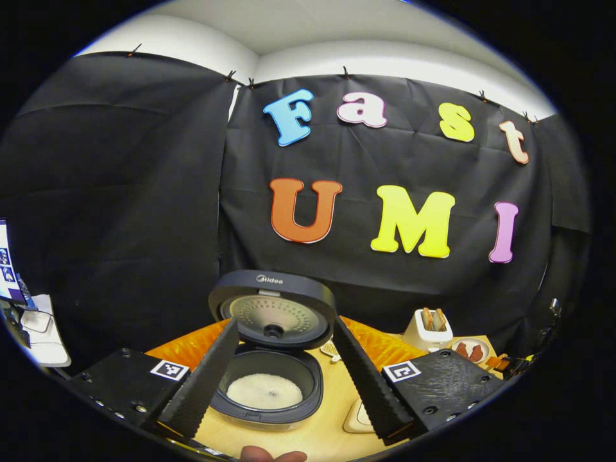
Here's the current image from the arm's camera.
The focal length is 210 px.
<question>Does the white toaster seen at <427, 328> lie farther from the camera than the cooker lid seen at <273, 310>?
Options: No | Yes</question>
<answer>Yes</answer>
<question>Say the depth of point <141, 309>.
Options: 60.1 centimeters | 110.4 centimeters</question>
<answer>60.1 centimeters</answer>
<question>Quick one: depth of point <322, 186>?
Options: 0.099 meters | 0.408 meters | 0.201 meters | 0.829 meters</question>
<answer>0.829 meters</answer>
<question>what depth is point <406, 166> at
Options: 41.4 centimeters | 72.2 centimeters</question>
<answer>72.2 centimeters</answer>
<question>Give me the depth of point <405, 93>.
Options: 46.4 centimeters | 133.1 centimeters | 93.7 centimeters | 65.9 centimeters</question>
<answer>65.9 centimeters</answer>
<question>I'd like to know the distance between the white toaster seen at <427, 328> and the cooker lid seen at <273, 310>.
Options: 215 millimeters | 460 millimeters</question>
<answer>460 millimeters</answer>
